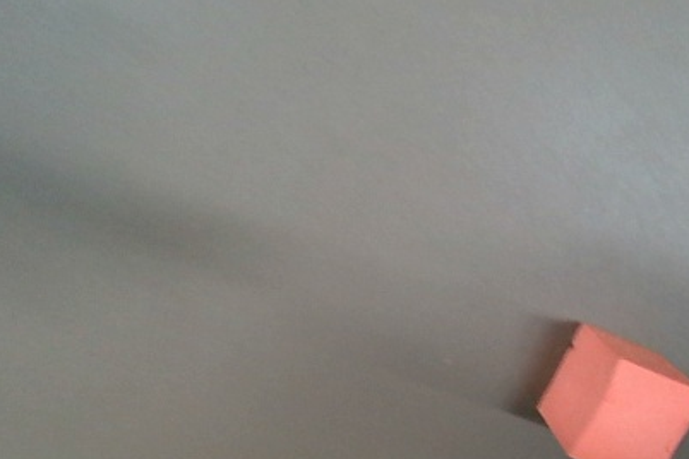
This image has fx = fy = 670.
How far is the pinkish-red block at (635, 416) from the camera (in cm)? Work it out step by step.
Real span ≈ 7.9 cm
Edge pixels: (555, 375), (681, 440)
Span in pixels = √((681 − 555)² + (440 − 375)²) = 142 px
Distance = focal length × real span ÷ span in pixels = 670 × 7.9 ÷ 142 = 37.3 cm
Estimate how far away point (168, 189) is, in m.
0.349
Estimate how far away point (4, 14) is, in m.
0.317
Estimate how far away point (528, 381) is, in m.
0.406
